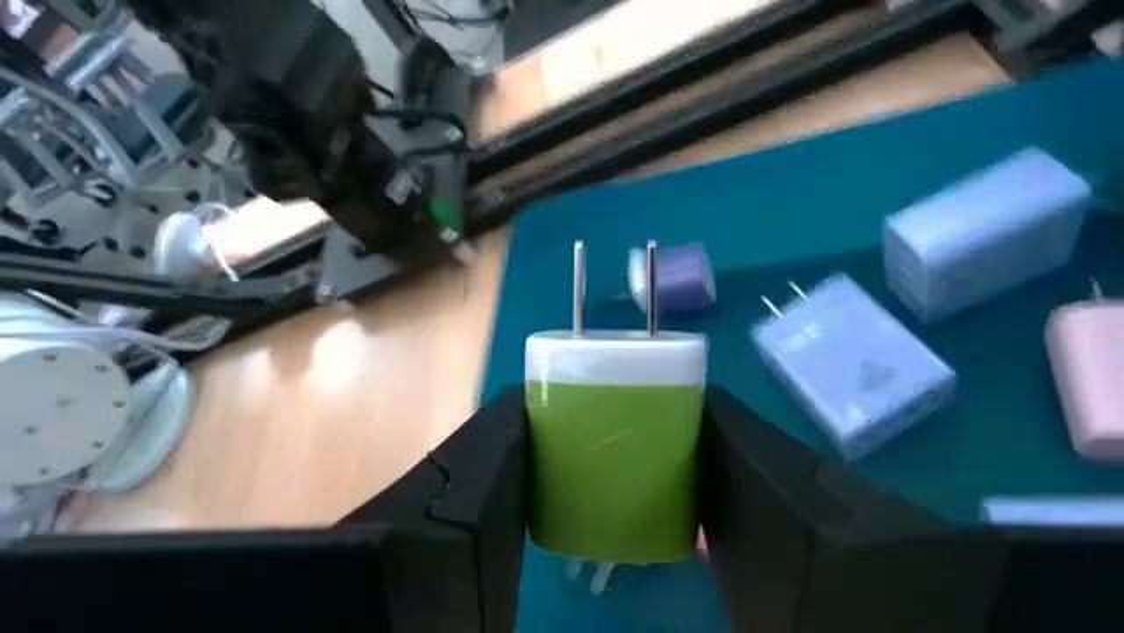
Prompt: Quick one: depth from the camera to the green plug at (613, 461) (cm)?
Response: 8.6

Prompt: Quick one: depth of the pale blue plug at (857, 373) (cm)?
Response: 20.5

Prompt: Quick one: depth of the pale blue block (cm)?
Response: 19.5

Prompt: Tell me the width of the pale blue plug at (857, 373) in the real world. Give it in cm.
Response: 6.0

